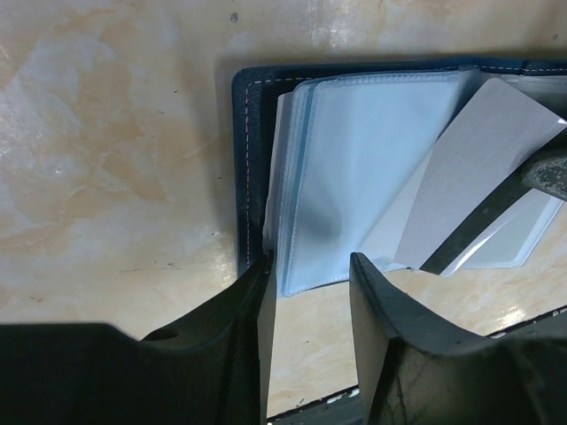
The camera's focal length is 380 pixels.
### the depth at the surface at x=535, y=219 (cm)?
approximately 17.8 cm

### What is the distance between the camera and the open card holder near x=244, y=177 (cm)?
approximately 12.8 cm

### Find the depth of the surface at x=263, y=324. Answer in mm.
approximately 102 mm

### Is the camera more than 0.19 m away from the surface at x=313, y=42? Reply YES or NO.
NO

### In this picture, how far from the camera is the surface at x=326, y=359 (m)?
approximately 0.230 m

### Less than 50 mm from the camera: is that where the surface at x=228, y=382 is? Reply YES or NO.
NO

